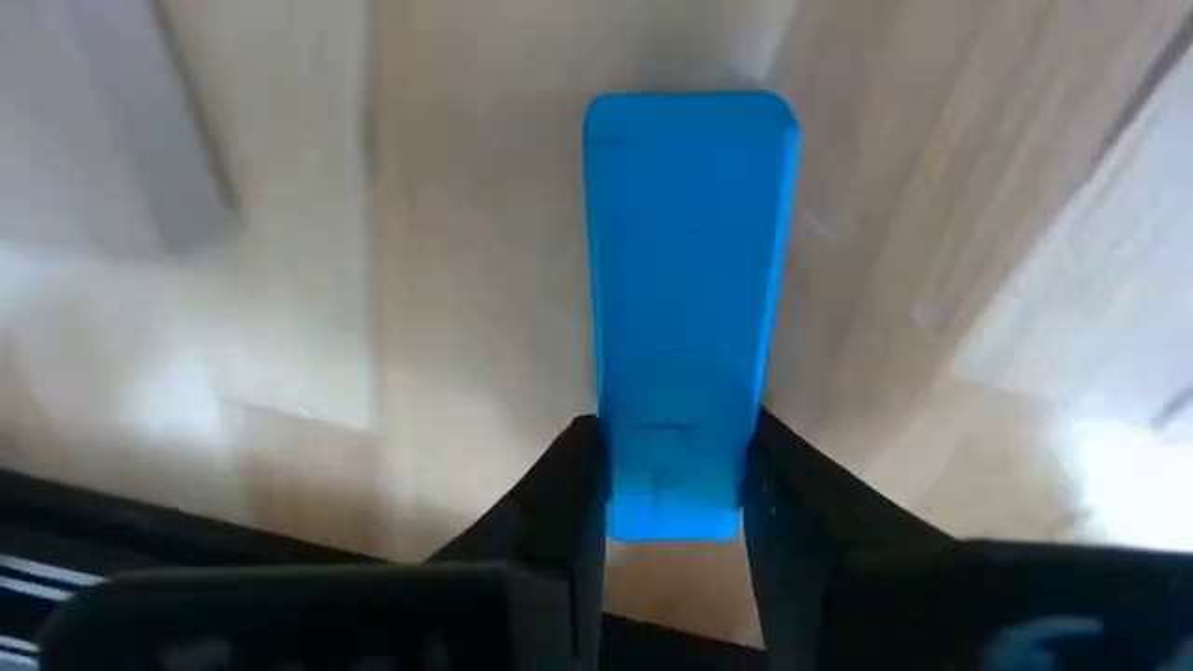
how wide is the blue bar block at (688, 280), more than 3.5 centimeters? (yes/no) no
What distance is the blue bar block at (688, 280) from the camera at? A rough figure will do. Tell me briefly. 8 centimeters or so.
